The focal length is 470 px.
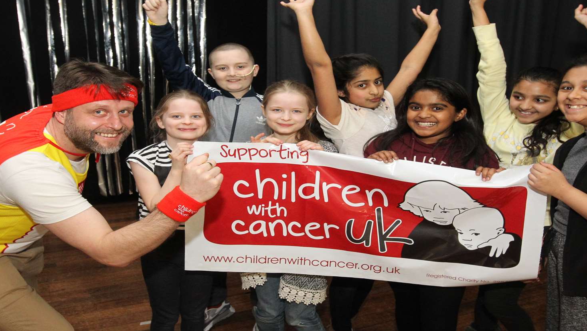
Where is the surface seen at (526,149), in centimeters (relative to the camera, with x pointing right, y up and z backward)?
(97, 7, -200)

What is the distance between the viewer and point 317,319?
1.94 m

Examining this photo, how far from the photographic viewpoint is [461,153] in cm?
184

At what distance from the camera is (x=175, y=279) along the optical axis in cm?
187

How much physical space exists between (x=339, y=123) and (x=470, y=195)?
662mm

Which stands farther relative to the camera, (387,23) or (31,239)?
(387,23)

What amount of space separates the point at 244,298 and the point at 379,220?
1.33 m

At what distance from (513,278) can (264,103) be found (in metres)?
1.16

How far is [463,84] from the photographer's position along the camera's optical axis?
11.0 feet

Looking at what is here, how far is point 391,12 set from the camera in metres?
3.07

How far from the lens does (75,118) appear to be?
1.65 m

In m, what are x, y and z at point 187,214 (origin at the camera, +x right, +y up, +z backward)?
(-0.33, -0.15, -1.48)

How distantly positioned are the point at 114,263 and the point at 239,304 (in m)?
1.35

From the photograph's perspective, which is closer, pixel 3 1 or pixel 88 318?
pixel 88 318

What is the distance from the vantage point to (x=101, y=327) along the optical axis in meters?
2.45

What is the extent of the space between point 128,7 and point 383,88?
2.59 m

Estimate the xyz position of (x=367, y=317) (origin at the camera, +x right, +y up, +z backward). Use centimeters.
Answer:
(40, -83, -261)

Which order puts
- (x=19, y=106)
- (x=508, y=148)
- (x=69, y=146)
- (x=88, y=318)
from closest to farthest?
(x=69, y=146)
(x=508, y=148)
(x=88, y=318)
(x=19, y=106)

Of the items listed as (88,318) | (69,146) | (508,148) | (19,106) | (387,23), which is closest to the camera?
(69,146)

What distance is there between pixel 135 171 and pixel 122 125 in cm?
18

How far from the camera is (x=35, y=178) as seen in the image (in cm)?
148

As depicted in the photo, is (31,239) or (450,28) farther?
(450,28)

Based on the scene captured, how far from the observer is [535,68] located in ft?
6.77
